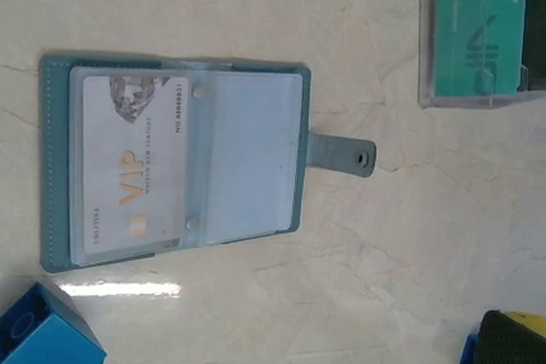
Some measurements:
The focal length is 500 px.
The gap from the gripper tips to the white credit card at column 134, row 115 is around one hundred sixty-four millimetres.
